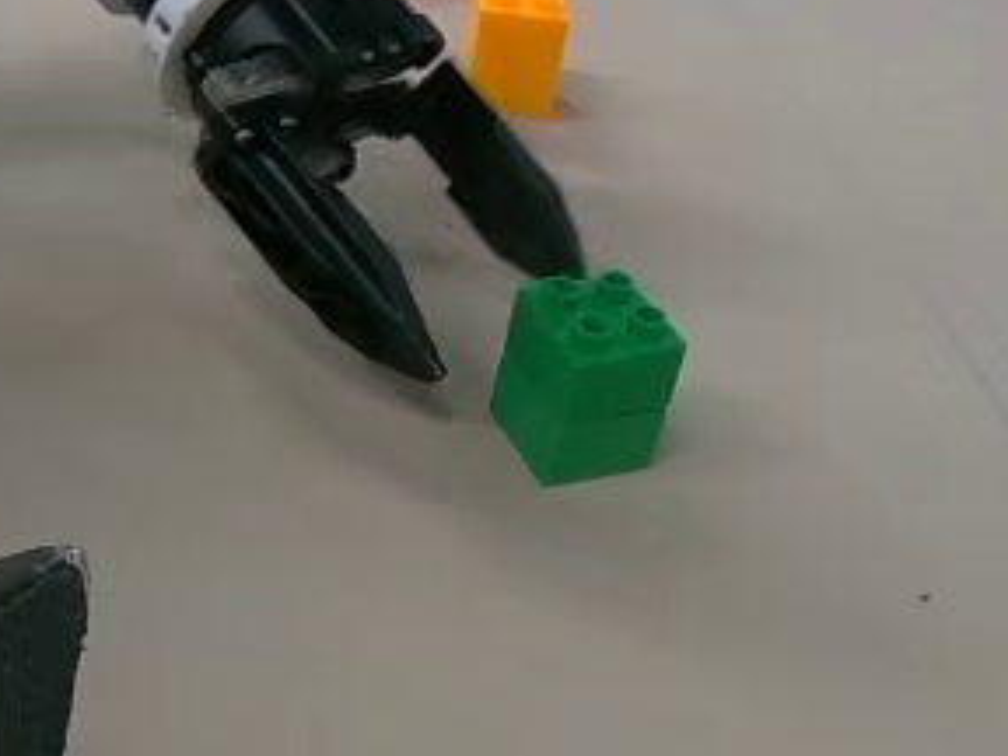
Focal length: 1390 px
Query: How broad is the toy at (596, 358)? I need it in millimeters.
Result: 41
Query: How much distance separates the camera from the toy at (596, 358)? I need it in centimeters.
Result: 31.4
